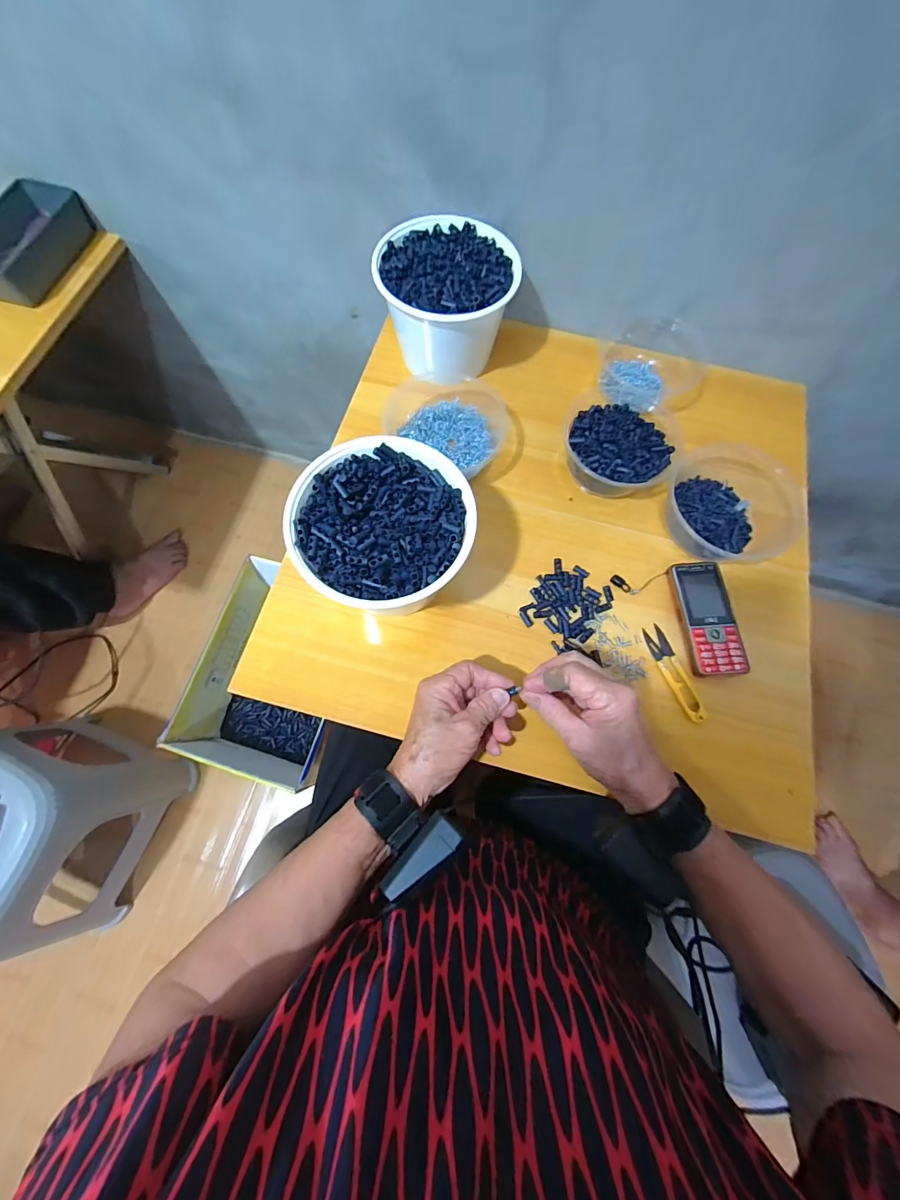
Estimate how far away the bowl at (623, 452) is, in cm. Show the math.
Edges: (564, 444), (680, 444)
Real size across the view ≈ 13.8 cm
Size in the image = 680 − 564 = 116 px
Focal length ≈ 410 px
Depth = focal length × real size / size in the image = 410 × 13.8 / 116 = 48.8 cm
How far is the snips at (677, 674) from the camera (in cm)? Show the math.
Edges: (644, 629), (698, 723)
Real size across the view ≈ 11.6 cm
Size in the image = √((698 − 644)² + (723 − 629)²) = 108 px
Depth = focal length × real size / size in the image = 410 × 11.6 / 108 = 44.0 cm
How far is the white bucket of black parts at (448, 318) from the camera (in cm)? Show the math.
Edges: (446, 214), (446, 385)
Real size across the view ≈ 21.8 cm
Size in the image = 385 − 214 = 171 px
Depth = focal length × real size / size in the image = 410 × 21.8 / 171 = 52.3 cm
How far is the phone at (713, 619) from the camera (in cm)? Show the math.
Edges: (693, 562), (723, 677)
Real size across the view ≈ 13.1 cm
Size in the image = √((723 − 693)² + (677 − 562)²) = 119 px
Depth = focal length × real size / size in the image = 410 × 13.1 / 119 = 45.1 cm
